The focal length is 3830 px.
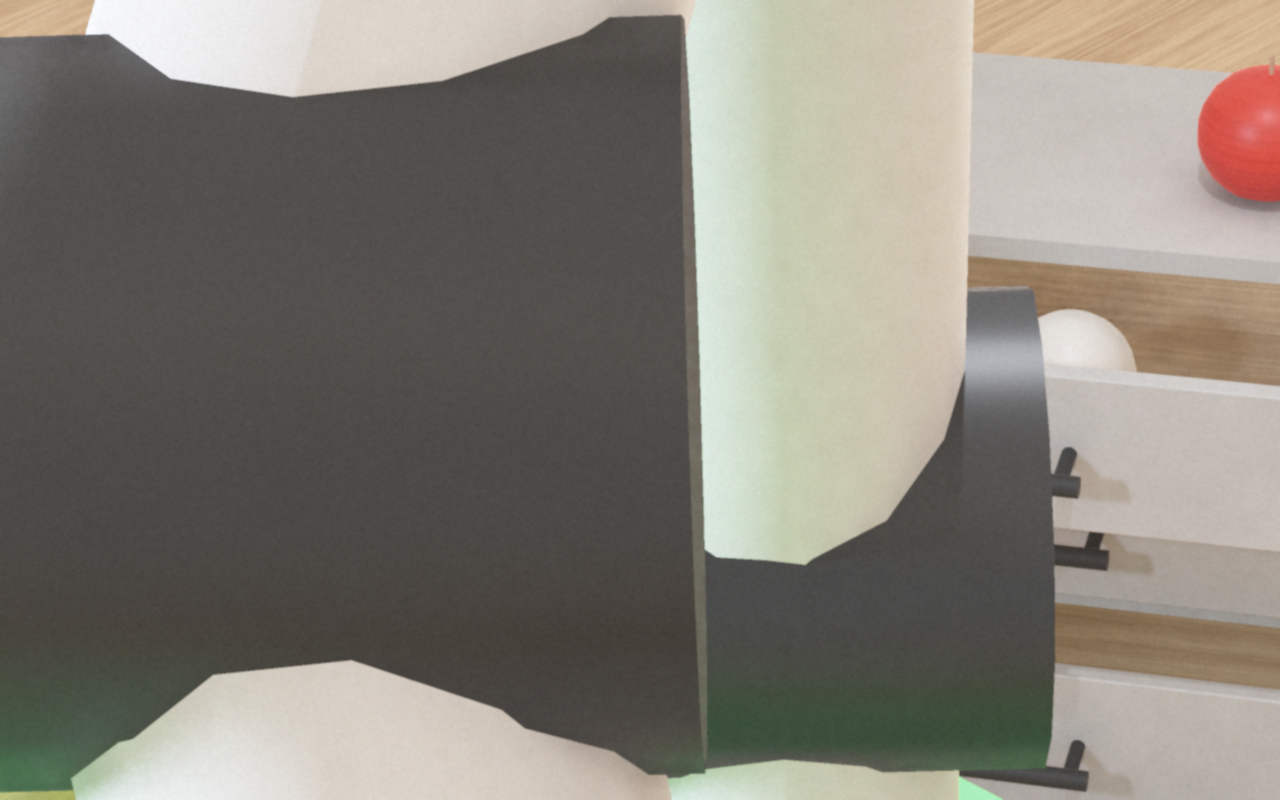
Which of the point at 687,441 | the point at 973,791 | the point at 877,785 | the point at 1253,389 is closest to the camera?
the point at 687,441

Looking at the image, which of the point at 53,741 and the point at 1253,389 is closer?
the point at 53,741

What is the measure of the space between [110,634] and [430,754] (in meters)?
0.03

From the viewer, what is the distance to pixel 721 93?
0.53 meters

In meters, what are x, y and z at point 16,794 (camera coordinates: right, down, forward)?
(-0.129, 0.082, 0.794)

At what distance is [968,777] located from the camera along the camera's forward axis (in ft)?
6.68

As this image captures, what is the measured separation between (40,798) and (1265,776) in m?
1.28

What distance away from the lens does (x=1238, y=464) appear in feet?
6.05

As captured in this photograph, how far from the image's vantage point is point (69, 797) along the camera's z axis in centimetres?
79.9

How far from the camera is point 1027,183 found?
6.532ft

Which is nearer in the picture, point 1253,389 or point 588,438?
point 588,438

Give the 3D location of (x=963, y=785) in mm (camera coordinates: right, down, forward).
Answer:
(76, 90, 898)

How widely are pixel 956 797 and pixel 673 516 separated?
0.30 metres

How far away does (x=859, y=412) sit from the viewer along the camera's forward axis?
0.58 m

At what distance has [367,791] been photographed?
378 millimetres

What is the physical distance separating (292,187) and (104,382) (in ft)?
0.09

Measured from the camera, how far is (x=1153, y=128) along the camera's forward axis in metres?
2.04

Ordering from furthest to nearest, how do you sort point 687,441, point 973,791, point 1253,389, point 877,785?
point 1253,389, point 973,791, point 877,785, point 687,441

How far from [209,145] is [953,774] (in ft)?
1.00

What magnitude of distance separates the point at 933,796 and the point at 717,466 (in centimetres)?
9.1

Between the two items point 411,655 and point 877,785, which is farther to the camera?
point 877,785

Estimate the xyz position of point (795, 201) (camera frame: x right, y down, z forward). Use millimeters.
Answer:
(22, -28, 545)

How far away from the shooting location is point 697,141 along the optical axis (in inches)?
21.18
